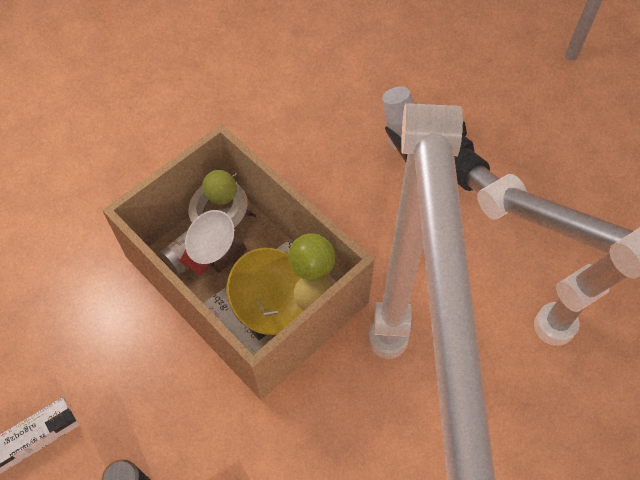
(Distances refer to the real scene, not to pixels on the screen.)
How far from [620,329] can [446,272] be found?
749 millimetres

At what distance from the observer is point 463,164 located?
4.003ft

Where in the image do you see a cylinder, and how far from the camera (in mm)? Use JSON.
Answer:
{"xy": [231, 256], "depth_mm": 1323}

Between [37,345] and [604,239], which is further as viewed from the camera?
[37,345]

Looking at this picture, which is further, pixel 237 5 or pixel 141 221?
pixel 237 5

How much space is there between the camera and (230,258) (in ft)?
4.34

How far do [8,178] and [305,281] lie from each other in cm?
67.1

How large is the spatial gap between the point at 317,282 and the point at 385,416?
25.1cm

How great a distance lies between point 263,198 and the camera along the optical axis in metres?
1.34

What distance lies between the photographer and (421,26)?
1.64 m

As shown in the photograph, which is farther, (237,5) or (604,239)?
(237,5)

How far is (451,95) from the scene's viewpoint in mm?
1542

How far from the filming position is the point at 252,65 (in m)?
1.59

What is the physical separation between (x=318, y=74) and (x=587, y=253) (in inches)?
26.36

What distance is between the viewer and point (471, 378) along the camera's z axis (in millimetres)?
632

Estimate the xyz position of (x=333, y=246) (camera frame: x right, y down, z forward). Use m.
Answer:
(0.023, 0.011, 1.224)

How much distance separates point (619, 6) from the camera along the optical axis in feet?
5.47

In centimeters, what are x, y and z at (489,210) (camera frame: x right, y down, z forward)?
(27.5, -4.8, 117.8)
